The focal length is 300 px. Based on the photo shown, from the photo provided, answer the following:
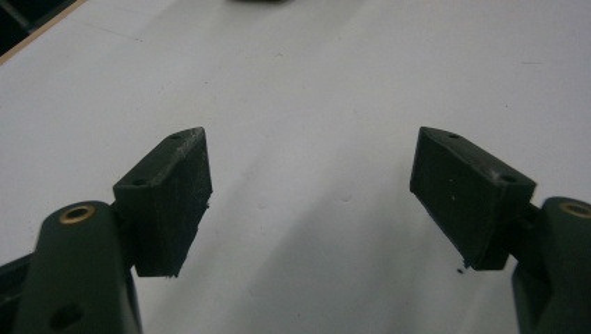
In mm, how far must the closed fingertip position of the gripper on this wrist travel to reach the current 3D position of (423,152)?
38

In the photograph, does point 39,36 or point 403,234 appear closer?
point 403,234

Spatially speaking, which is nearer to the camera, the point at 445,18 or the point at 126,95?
the point at 445,18

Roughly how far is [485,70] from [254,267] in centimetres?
13.9

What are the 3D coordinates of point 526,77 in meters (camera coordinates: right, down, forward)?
(0.103, -0.040, 0.134)

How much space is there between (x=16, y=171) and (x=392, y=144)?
23.8cm

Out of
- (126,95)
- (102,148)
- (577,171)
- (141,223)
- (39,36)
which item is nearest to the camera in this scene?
(141,223)

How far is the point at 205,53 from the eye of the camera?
0.212 m

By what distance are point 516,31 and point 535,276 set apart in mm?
136

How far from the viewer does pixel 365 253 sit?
0.113m

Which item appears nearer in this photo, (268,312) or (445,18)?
(268,312)

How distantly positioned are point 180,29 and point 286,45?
0.103 meters

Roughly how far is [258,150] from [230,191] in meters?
0.025

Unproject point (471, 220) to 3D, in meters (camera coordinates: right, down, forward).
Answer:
(0.046, 0.014, 0.079)

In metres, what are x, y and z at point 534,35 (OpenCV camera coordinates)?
(0.115, -0.064, 0.145)

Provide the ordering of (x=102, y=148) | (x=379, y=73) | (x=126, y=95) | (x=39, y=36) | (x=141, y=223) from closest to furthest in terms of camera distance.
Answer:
(x=141, y=223) → (x=379, y=73) → (x=102, y=148) → (x=126, y=95) → (x=39, y=36)

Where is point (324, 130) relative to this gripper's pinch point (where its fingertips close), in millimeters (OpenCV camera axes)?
(9, -14, 42)

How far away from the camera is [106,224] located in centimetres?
6.8

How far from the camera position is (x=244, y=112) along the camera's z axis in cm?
17.1

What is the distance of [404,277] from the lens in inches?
4.15

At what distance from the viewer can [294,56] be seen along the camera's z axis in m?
0.184

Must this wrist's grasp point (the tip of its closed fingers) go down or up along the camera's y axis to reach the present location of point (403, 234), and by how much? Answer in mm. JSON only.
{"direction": "down", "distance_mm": 30}

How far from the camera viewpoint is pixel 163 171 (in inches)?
3.07

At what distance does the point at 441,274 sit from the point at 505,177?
4.6 cm

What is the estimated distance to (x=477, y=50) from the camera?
0.149 metres

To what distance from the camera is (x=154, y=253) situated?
3.02 inches

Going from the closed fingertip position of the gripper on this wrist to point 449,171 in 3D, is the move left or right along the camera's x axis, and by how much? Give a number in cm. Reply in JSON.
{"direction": "right", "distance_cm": 3.9}
